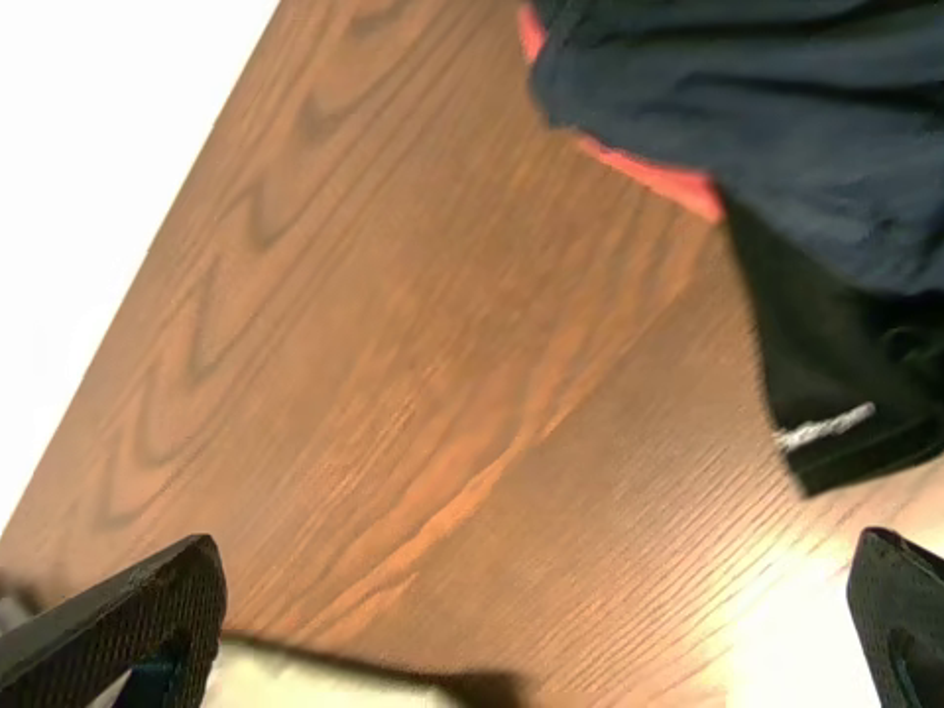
the navy garment at (852,118) separation from fingertips = 0.258 m
